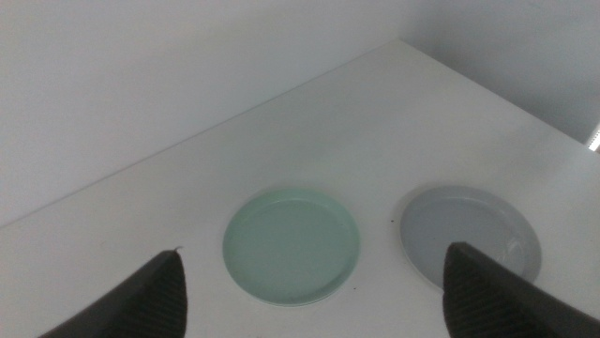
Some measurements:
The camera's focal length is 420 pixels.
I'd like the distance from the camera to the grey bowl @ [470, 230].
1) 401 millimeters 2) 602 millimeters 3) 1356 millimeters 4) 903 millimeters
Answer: 2
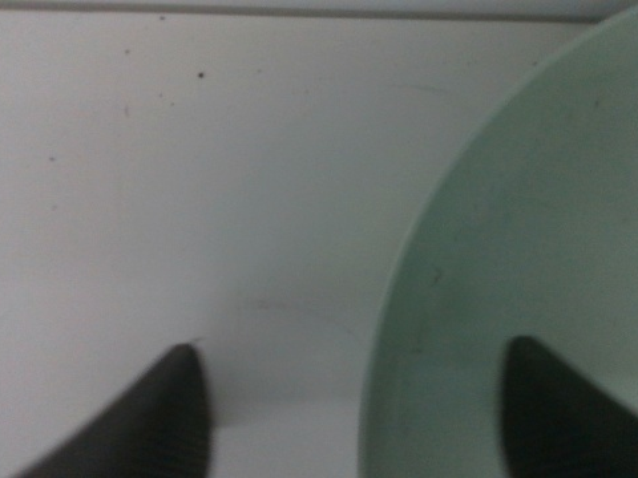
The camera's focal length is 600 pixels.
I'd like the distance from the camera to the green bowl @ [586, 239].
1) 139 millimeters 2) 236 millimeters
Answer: 1
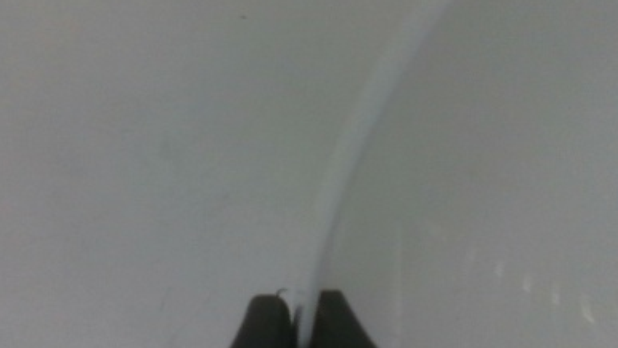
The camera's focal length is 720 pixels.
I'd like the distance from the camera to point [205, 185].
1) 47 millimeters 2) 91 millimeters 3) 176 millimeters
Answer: 3
